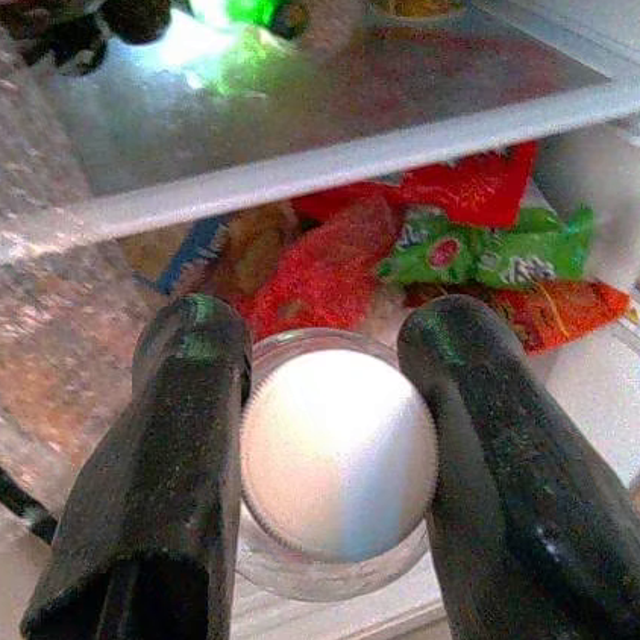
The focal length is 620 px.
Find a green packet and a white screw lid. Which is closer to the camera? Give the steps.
Green packet: pixel (434, 252), depth: about 47.8 cm
White screw lid: pixel (340, 466), depth: about 7.8 cm
Comparison: 7.8 < 47.8
Closer to the camera: white screw lid
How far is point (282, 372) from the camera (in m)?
0.082
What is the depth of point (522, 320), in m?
0.522
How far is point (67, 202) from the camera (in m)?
0.266
